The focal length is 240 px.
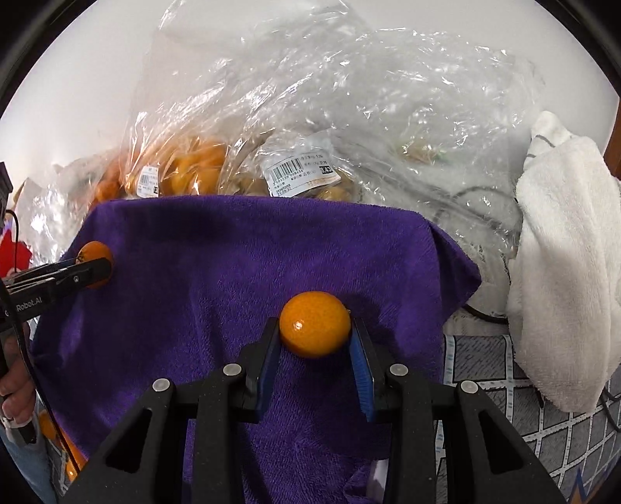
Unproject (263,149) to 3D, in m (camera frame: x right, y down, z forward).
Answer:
(-0.040, -0.090, 0.170)

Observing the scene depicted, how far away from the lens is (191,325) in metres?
0.137

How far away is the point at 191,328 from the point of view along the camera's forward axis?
136 millimetres

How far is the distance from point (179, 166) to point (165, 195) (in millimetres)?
32

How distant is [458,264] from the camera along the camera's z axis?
4.63 inches

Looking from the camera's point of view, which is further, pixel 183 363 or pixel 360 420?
pixel 183 363

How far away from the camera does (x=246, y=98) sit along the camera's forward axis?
0.188 m

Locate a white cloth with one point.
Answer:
(562, 271)

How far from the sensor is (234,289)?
14.8 cm

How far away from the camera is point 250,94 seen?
0.605 feet

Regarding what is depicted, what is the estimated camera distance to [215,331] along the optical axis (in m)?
0.133

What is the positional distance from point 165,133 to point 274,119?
145 millimetres

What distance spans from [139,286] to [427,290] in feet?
0.668

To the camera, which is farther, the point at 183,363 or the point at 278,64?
the point at 278,64

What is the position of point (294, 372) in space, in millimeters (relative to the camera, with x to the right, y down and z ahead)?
(-11, 57, 117)

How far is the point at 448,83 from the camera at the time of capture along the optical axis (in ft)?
0.415

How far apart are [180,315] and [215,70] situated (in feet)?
0.773

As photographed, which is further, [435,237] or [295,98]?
[295,98]
